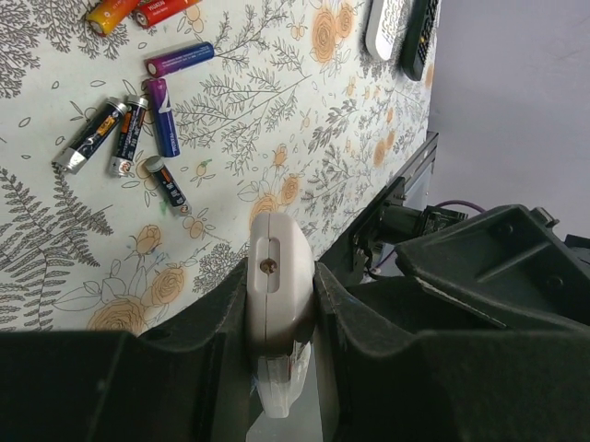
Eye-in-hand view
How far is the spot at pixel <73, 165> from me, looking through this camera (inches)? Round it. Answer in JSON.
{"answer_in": 7}
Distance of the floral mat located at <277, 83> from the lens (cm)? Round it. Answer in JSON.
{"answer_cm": 29}
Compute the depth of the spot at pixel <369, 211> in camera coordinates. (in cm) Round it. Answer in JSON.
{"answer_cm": 53}
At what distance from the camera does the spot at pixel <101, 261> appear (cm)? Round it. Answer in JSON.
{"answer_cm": 20}
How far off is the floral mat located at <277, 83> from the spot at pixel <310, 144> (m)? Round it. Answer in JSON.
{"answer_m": 0.08}
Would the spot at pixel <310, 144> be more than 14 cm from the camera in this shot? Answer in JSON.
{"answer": true}
